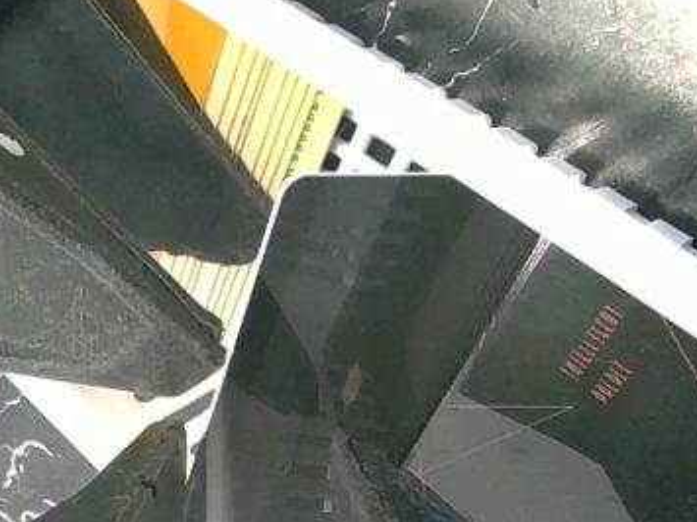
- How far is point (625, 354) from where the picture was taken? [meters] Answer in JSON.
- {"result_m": 0.148}
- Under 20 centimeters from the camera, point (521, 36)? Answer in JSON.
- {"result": true}
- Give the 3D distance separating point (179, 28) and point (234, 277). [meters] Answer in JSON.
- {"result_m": 0.056}
